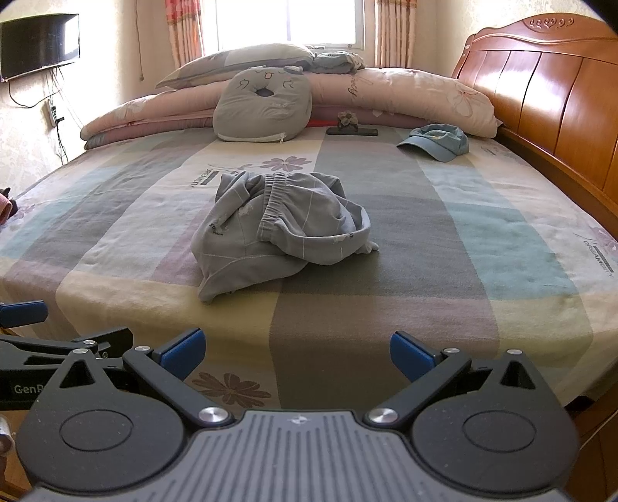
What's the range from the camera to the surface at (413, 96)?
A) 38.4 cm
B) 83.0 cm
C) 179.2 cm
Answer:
B) 83.0 cm
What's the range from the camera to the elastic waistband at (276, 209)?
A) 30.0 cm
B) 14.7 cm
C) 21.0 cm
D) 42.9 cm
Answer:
A) 30.0 cm
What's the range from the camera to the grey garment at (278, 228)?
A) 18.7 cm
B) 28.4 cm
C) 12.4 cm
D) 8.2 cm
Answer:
B) 28.4 cm
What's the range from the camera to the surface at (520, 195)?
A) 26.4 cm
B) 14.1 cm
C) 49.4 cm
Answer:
C) 49.4 cm
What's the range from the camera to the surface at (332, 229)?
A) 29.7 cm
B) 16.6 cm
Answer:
A) 29.7 cm
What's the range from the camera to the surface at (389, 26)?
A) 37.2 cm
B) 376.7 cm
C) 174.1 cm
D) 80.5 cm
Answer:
C) 174.1 cm
